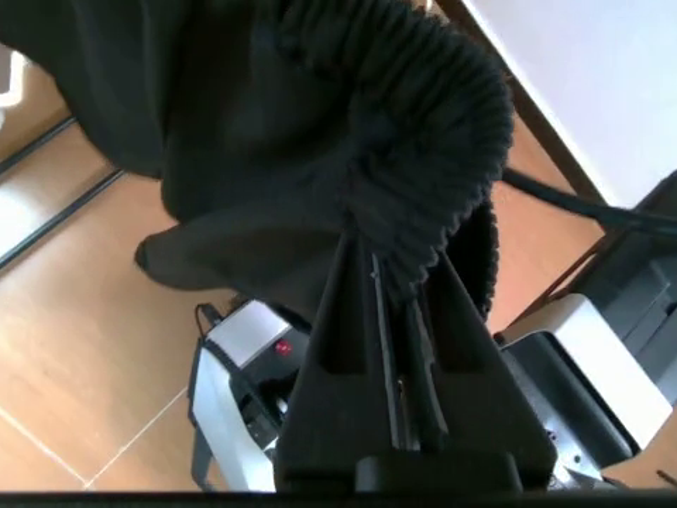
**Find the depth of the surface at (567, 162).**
About 1.675 meters

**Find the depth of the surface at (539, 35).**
About 1.376 meters

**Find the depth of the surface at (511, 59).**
About 1.513 meters

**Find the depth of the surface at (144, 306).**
About 1.186 meters

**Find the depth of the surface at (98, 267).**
About 1.157 meters

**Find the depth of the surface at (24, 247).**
About 1.083 meters

